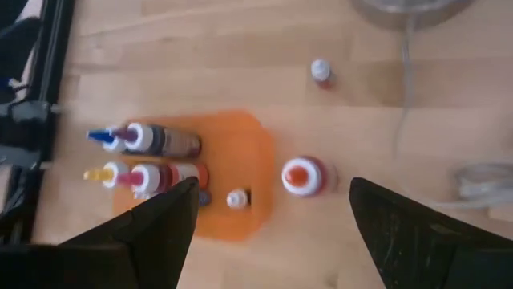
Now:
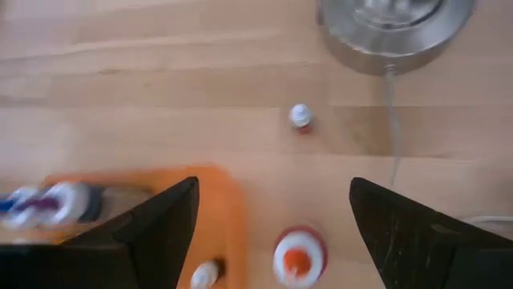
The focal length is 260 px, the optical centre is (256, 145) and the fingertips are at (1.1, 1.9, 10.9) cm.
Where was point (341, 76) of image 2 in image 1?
[364, 34]
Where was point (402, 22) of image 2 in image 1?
out of view
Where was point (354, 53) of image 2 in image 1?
[376, 10]
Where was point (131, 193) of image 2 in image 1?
[183, 133]
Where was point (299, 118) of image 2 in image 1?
[317, 72]
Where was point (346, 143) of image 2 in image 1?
[363, 96]
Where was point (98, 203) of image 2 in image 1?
[161, 138]
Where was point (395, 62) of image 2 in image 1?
[416, 17]
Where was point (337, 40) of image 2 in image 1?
[362, 1]
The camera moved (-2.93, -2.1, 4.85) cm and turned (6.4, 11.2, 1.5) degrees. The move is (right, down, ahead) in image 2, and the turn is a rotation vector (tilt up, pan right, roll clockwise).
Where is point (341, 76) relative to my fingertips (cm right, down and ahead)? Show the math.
In image 1: (364, 34)
Lens distortion: small
Corrected for the turn = (364, 34) rotated by (-6.4, -11.2, -1.5) degrees = (303, 70)
Shift in x = 303 - 341 = -38 px
Pixels from centre = 303 - 256 = 47 px
Depth = (focal length × move right - pixels from centre × move ahead) / shift = (260 × (-2.93) - 47 × 4.85) / (-38) = (-761.8 - 227.95) / (-38) = -989.75 / (-38) = 26.0 cm
Right of the camera = (x - centre x) × depth / focal length = (341 - 256) × 26.0 / 260 = 8.5 cm
Down from the camera = (y - centre y) × depth / focal length = (76 - 145) × 26.0 / 260 = -6.9 cm
From the fingertips = (right, down, depth) - fingertips = (8.5, -6.9, 26.0) - (1.1, 1.9, 10.9) = (7.4, -8.8, 15.1) cm
Would closing now pinch that exact spot? no
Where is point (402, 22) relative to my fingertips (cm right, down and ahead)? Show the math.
In image 1: out of view, so can't triangulate
Estimated depth ≈ 22.6 cm
Right of the camera ≈ 12.9 cm
Down from the camera ≈ -10.8 cm
From the fingertips = (right, down, depth) - fingertips = (12.9, -10.8, 22.6) - (1.1, 1.9, 10.9) = (11.8, -12.7, 11.7) cm
Would closing now pinch that exact spot? no
